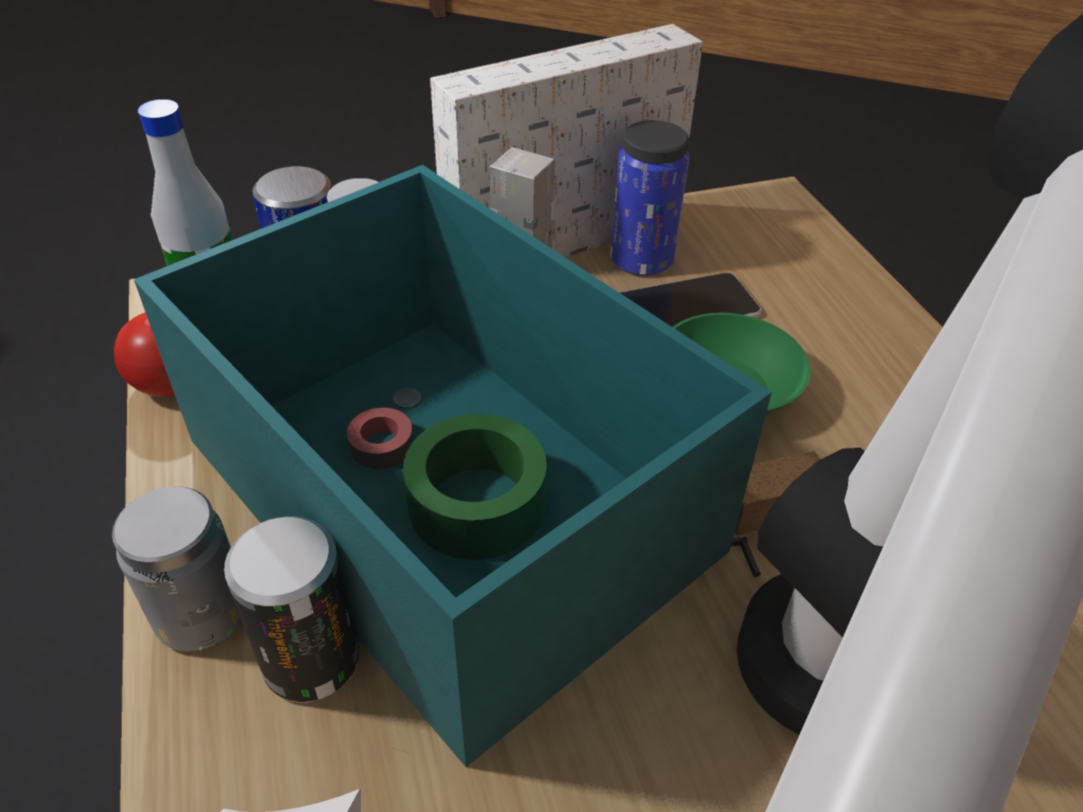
Comparing the can at (293, 607) with the hex key at (747, 554), the nearer to the camera is the can.
Relative to the camera, the point at (387, 660) sits at a depth of 60.8 centimeters.
In the real scene, the hex key at (747, 554) and the can at (293, 607) are separated by 34.6 centimeters, point to point.
Relative to the camera, the point at (796, 21) sits at a depth of 270.4 centimeters.
The coin at (407, 398) lies at roughly 81.7 centimeters from the camera.
The point at (633, 133) lies at roughly 88.7 centimeters from the camera.
From the camera's viewpoint, the farther of the point at (19, 440) and the point at (23, 707) is the point at (19, 440).
Looking through the camera, the point at (342, 242) is about 76.4 centimeters away.
